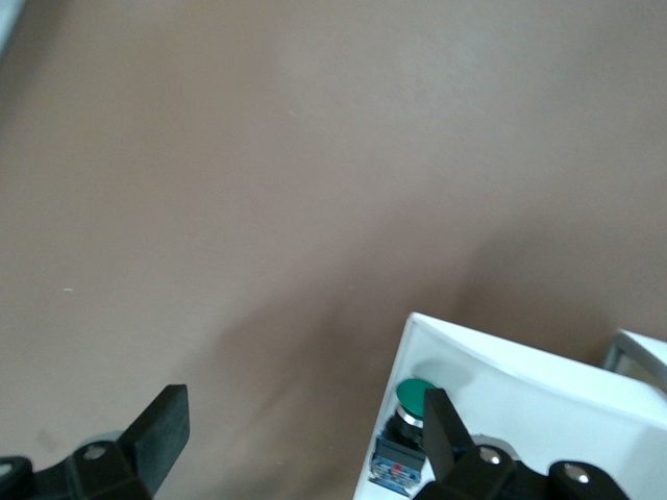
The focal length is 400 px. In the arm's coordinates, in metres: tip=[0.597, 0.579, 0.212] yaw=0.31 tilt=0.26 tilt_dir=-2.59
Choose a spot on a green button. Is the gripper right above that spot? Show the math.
Green button: pixel (411, 391)
Going straight down, the gripper lands at: (380, 275)
Gap right in the picture ≈ 0.034 m
Gap up in the picture ≈ -0.060 m
Picture right, in the arm's axes = (cos(yaw), sin(yaw)) = (cos(0.31), sin(0.31)) = (0.952, 0.305)
Picture up, in the arm's axes = (-sin(yaw), cos(yaw)) = (-0.305, 0.952)
Move = gap right × picture right + gap up × picture up = 0.034 × (0.952, 0.305) + (-0.060) × (-0.305, 0.952) = (0.051, -0.047) m
Goal = tip + move = (0.597, 0.579) + (0.051, -0.047) = (0.648, 0.532) m
Length of the move = √(0.051² + (-0.047)²) = 0.069 m
Lined up (within 0.02 m)? 0.069 ≥ 0.02, so no
